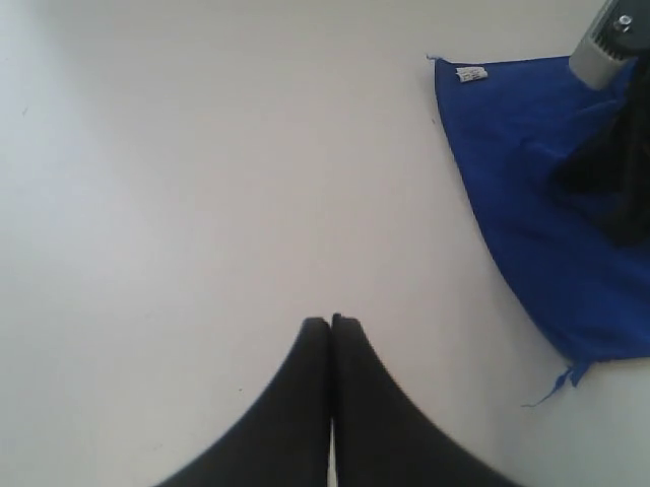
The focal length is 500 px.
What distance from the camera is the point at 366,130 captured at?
433 mm

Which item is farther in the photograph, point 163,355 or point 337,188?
point 337,188

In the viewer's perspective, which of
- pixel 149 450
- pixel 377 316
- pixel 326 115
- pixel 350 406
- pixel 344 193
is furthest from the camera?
pixel 326 115

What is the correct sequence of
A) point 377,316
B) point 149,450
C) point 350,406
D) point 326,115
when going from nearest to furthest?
point 350,406 → point 149,450 → point 377,316 → point 326,115

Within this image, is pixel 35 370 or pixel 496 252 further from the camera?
pixel 496 252

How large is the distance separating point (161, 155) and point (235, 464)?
1.277 ft

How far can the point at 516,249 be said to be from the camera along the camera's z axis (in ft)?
1.18

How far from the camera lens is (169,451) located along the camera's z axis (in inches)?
11.39

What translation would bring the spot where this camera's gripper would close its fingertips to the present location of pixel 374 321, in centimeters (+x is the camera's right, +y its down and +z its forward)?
(3.2, 3.5, 21.1)

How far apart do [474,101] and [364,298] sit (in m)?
0.21

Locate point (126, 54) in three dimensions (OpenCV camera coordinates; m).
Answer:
(-0.195, -0.165, 0.499)

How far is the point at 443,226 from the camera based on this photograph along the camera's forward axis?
0.37 m

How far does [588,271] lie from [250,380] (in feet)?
0.78

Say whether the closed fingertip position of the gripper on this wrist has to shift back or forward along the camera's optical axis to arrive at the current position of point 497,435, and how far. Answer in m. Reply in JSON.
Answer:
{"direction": "forward", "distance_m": 0.169}

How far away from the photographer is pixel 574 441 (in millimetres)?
286

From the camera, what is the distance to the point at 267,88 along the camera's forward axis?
0.47 m

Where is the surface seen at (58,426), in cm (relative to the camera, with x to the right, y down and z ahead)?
(-15.7, 12.2, 29.9)

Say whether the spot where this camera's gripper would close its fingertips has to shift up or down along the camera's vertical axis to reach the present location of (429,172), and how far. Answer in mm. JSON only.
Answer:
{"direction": "up", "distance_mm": 71}

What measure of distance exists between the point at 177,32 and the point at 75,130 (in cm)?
15.1

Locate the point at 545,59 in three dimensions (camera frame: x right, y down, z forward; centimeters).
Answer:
(20.3, -14.8, 46.1)

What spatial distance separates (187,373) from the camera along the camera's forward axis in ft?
1.03

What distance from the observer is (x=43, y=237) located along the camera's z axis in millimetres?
376

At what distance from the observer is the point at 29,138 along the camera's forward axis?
43.6 cm

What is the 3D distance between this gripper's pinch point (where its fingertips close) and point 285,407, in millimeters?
42

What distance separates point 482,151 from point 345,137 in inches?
4.48

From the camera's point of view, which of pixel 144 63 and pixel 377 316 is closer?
pixel 377 316

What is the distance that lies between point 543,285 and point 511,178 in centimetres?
9.4
